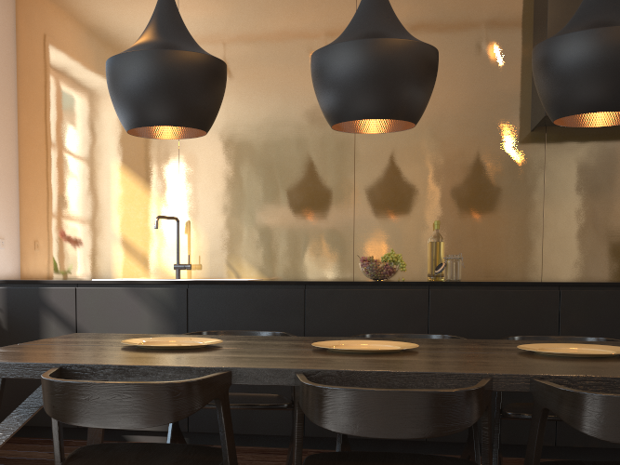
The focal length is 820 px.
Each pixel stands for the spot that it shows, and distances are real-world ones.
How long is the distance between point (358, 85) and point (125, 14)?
3011mm

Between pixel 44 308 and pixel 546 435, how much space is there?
2725mm

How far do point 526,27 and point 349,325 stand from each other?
2020mm

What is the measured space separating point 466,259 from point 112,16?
8.59ft

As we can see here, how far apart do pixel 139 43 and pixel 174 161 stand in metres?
2.37

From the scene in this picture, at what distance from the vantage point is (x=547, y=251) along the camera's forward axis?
4828 millimetres

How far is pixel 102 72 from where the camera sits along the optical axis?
5176 millimetres

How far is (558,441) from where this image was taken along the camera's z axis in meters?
4.09

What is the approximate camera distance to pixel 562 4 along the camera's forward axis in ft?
14.5

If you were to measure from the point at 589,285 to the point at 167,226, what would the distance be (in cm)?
246

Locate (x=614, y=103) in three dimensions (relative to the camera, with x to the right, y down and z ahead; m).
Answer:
(0.89, -0.37, 2.54)

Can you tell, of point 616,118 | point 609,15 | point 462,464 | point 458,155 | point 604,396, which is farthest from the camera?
point 458,155

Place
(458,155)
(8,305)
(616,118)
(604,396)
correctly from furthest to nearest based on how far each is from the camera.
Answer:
(458,155), (8,305), (616,118), (604,396)

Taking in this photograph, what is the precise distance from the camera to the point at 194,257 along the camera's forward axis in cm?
506

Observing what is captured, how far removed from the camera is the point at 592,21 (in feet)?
8.48

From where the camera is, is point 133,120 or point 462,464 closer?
point 462,464

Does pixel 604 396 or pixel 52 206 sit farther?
pixel 52 206

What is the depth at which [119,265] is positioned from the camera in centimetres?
511

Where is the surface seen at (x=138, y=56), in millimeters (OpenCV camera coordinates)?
(-548, -556, 2661)

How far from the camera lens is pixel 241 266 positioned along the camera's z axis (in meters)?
5.02

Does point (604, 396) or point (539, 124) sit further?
point (539, 124)

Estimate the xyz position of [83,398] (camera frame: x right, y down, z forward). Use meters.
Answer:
(-0.56, 0.40, 1.95)

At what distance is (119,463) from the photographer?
2221mm
